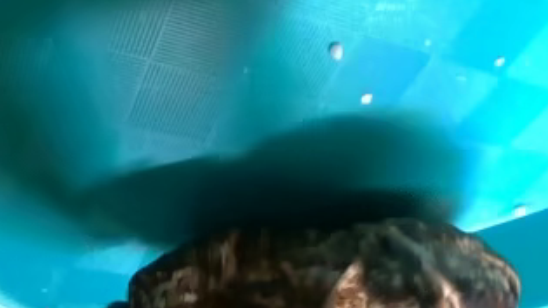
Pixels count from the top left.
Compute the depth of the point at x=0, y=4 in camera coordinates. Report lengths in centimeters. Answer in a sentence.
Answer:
The point at x=0, y=4 sits 6.4cm from the camera.
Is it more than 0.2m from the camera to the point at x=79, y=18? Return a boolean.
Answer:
false
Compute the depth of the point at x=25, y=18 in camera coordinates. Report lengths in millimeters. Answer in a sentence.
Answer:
The point at x=25, y=18 appears at a camera distance of 66mm.
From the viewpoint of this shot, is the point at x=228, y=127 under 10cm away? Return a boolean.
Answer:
true
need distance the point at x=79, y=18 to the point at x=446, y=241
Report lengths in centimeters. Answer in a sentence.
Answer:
The segment joining the point at x=79, y=18 and the point at x=446, y=241 has a length of 6.7cm.
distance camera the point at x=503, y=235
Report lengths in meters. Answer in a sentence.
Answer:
The range from the camera to the point at x=503, y=235 is 0.116m.
